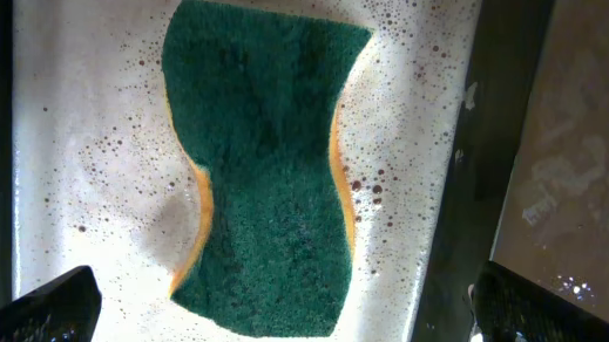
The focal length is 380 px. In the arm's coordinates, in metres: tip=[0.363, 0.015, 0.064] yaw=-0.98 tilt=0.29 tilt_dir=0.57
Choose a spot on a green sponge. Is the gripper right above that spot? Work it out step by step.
Green sponge: at (263, 173)
Where the gripper would land: (285, 231)
Error right in the image ≈ -0.007 m
Error up in the image ≈ 0.020 m
Image right, in the arm's axes = (cos(yaw), sin(yaw)) = (cos(-0.98), sin(-0.98)) = (0.557, -0.830)
Image up, in the arm's axes = (-sin(yaw), cos(yaw)) = (0.830, 0.557)
Move = error right × image right + error up × image up = -0.007 × (0.557, -0.830) + 0.020 × (0.830, 0.557) = (0.013, 0.017) m
Target = tip + move = (0.363, 0.015) + (0.013, 0.017) = (0.376, 0.032) m
Length of the move = √(0.013² + 0.017²) = 0.021 m
Lined up (within 0.02 m)? 0.021 ≥ 0.02, so no
